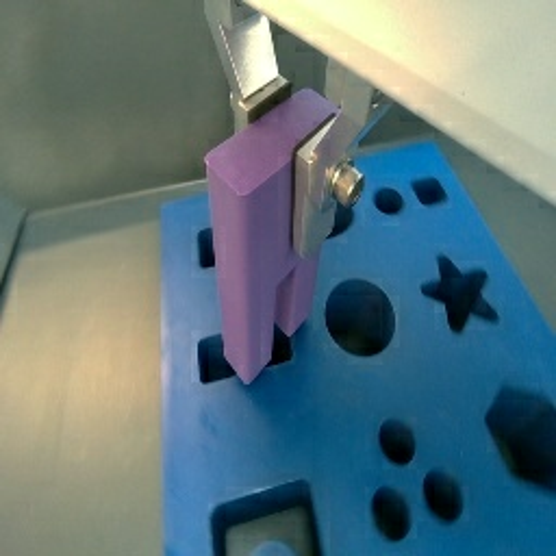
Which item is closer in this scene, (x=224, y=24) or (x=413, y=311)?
(x=224, y=24)

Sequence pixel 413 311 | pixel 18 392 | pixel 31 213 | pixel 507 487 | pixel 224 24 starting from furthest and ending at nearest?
pixel 31 213, pixel 18 392, pixel 413 311, pixel 507 487, pixel 224 24

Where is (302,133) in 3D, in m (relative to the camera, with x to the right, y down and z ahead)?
(0.012, -0.041, 0.128)

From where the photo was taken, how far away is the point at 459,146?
35.6 centimetres

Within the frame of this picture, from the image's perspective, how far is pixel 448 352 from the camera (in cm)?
19.5

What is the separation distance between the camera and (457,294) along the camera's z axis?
230 millimetres

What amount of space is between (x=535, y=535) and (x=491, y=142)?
15.8cm

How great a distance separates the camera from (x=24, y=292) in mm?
294

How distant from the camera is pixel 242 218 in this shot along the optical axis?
12.2 centimetres

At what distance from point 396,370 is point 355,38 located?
0.492ft

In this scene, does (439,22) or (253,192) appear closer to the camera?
(439,22)

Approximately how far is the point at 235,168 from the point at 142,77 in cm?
23.2

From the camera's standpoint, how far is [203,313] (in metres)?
0.22

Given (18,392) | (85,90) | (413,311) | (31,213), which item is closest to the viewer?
(413,311)

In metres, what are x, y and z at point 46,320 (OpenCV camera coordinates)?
(-0.187, 0.027, 0.279)

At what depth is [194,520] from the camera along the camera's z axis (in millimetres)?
162

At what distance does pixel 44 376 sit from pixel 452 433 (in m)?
0.28

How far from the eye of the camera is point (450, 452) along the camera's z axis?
170 mm

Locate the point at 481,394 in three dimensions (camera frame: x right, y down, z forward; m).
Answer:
(0.114, 0.048, 0.183)

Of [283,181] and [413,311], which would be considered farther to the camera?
[413,311]

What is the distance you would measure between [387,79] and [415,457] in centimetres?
14.7

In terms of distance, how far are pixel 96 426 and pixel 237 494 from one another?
0.13 meters

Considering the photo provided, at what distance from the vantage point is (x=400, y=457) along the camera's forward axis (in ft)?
0.61
